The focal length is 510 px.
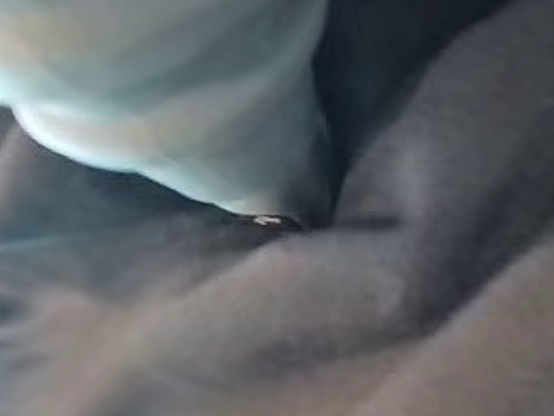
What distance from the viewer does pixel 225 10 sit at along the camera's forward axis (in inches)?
2.80

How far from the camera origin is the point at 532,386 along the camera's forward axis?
86 mm

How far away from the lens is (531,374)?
3.40 inches

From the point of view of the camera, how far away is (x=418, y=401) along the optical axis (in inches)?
3.47

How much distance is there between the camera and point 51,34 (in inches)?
2.66

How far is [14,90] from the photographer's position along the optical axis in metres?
0.078

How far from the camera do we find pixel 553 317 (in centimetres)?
8.7

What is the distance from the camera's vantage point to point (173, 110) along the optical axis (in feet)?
0.264
